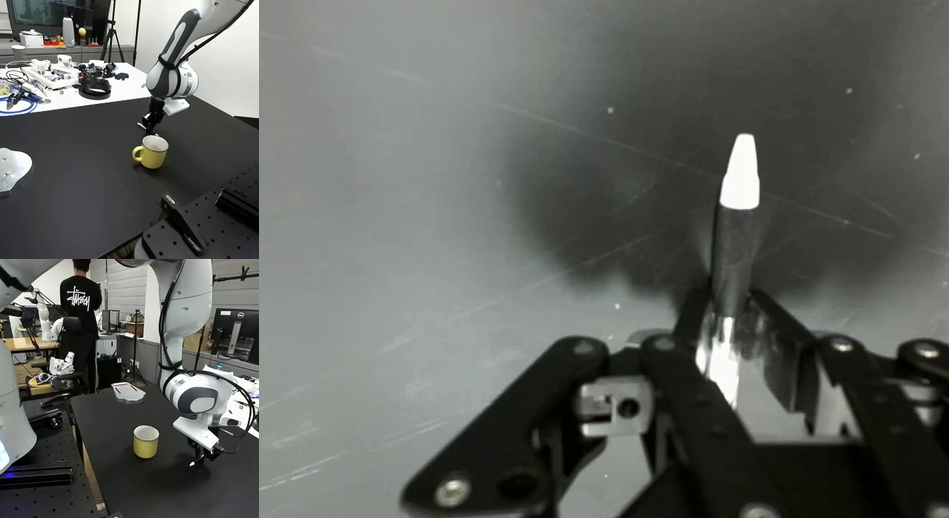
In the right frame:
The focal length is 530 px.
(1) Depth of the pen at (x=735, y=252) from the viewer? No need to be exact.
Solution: 153 millimetres.
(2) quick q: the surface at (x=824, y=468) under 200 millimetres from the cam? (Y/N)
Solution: Y.
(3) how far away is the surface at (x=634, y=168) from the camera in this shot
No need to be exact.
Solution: 151 millimetres.
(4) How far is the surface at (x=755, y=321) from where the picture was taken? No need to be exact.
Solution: 158 millimetres.
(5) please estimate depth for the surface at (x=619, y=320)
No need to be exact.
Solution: 172 millimetres.
